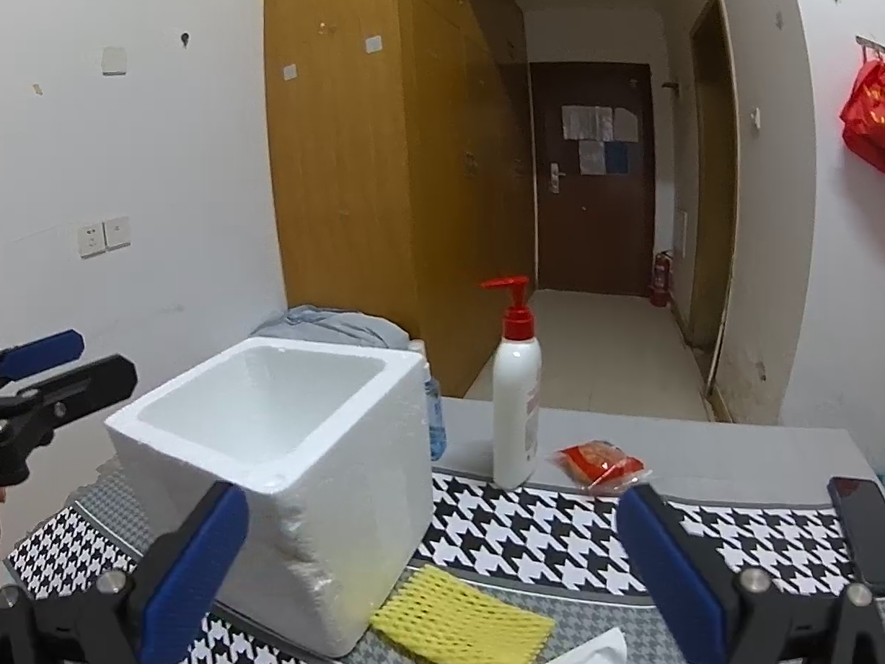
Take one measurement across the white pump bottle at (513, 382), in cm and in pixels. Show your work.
Actual span ≈ 4.2 cm
Endpoints: (492, 383), (540, 381)
Span in pixels = sqrt((540 - 492)^2 + (383 - 381)^2) = 48 px
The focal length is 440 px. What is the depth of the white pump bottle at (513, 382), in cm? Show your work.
Depth = focal length * actual span / span in pixels = 440 * 4.2 / 48 = 38.5 cm
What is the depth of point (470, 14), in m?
1.702
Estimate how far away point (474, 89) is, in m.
1.860
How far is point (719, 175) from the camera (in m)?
1.980
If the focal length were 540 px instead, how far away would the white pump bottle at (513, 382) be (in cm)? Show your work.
Depth = focal length * actual span / span in pixels = 540 * 4.2 / 48 = 47.2 cm
